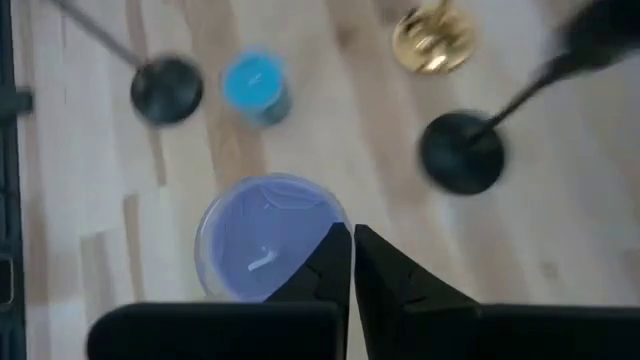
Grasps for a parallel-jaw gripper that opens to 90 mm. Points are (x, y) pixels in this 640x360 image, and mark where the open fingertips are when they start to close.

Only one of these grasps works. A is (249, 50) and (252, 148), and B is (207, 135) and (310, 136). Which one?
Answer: A

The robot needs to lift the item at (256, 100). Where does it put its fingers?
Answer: [[228, 118], [297, 74]]

